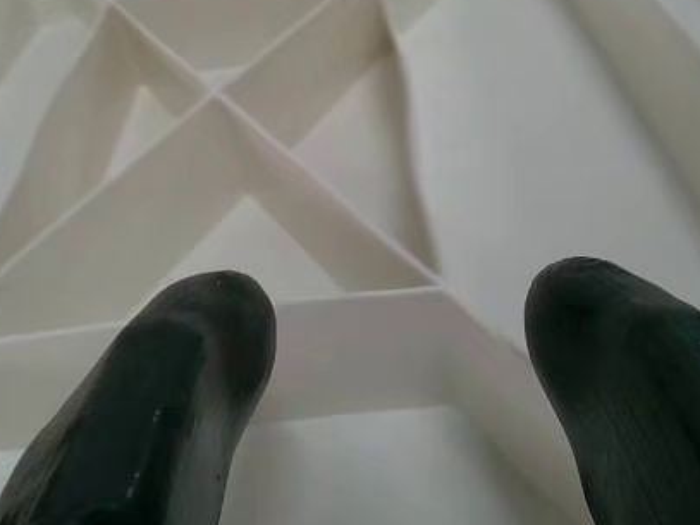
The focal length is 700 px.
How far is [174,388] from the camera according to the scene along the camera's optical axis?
0.07 meters

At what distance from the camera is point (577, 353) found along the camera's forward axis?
8.5 cm

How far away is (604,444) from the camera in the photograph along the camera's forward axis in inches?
3.11

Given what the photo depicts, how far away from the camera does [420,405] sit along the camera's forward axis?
0.13 meters

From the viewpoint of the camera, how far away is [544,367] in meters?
0.10

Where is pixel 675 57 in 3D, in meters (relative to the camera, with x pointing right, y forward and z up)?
(0.080, 0.167, 0.050)

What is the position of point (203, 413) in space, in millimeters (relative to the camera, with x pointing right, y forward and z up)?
(-15, 70, -15)

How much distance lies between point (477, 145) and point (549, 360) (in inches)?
3.50

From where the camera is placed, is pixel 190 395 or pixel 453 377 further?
pixel 453 377

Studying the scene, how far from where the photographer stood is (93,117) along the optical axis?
202 millimetres

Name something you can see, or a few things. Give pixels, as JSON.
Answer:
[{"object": "crossed ribs", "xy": [281, 164]}]

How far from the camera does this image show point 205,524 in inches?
2.83

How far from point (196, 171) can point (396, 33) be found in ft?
0.27

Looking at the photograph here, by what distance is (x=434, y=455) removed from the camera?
120 millimetres

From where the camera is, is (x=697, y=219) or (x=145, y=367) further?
(x=697, y=219)

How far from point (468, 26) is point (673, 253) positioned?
10.7 cm

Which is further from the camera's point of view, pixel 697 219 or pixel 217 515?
pixel 697 219

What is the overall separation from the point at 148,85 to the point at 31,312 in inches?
4.02
